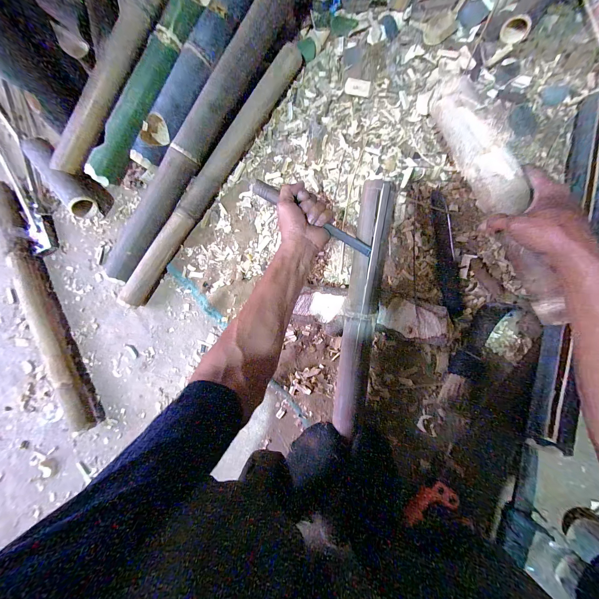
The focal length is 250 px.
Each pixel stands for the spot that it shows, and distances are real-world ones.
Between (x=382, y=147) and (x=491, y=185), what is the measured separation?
0.788ft

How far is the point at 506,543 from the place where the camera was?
43.4 cm

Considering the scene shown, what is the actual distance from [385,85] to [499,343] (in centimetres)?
58.0

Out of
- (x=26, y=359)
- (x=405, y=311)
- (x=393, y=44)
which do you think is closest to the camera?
(x=405, y=311)

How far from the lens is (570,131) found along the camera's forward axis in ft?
1.60

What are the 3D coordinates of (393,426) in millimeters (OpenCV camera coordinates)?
(182, 246, 488)

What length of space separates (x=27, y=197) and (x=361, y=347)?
89.3cm

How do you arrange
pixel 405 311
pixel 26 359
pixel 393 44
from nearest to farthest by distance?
pixel 405 311, pixel 393 44, pixel 26 359

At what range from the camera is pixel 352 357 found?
0.44 m

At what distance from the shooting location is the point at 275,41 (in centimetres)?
53.7

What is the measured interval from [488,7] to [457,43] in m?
0.09

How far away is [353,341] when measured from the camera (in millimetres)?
439

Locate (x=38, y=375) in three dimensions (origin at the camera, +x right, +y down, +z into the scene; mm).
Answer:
(-630, 183, 608)

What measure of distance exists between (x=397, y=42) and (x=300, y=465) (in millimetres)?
868

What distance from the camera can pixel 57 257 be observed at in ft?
2.06

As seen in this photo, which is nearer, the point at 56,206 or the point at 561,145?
the point at 561,145

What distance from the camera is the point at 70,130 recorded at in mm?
550

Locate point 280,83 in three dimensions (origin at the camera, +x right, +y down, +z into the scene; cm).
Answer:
(-4.1, -47.1, 54.8)

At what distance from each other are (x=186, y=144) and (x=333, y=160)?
0.30 meters

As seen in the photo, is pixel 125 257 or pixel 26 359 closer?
pixel 125 257

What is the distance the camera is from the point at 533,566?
412 millimetres

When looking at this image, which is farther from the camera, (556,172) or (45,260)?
(45,260)

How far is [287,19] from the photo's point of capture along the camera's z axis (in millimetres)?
528
